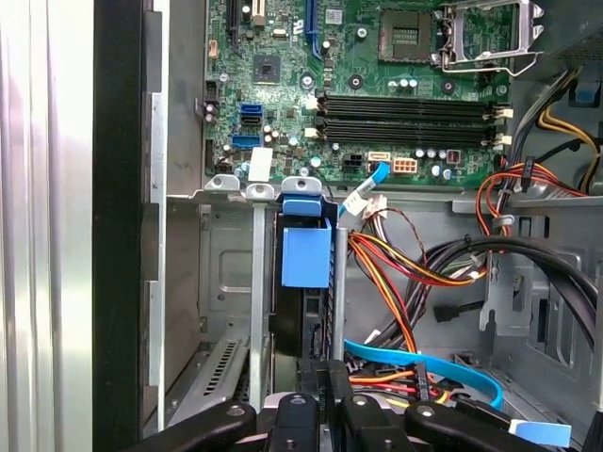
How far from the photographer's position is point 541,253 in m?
0.230

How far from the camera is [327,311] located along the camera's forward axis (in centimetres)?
17.4

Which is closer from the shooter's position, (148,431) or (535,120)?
(148,431)

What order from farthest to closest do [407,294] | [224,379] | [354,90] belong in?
[354,90]
[407,294]
[224,379]

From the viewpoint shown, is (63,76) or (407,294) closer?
(407,294)

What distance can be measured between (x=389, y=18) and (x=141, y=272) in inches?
10.72

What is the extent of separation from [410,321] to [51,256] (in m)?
0.300

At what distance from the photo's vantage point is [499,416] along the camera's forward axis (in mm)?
119

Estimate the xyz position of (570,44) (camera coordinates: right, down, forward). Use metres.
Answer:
(0.181, -0.125, 0.248)

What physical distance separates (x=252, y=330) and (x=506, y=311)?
0.645 feet

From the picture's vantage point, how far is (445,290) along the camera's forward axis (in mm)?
323

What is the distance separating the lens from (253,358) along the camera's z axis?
16.8 centimetres

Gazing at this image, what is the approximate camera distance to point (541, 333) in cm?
31.2

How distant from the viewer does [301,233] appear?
16.2 cm

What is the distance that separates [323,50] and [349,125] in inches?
2.42

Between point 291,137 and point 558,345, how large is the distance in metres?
0.265

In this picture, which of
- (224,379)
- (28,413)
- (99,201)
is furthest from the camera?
(28,413)

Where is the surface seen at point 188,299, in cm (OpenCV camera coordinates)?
(-8.4, 5.1, 27.6)

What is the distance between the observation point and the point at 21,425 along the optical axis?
32.5 centimetres

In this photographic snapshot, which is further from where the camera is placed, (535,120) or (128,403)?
(535,120)

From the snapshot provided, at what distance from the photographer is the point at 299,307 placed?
0.553 ft

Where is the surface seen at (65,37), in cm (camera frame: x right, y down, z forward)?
(-19.7, -16.2, 30.8)

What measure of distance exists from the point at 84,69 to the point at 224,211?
0.169 m
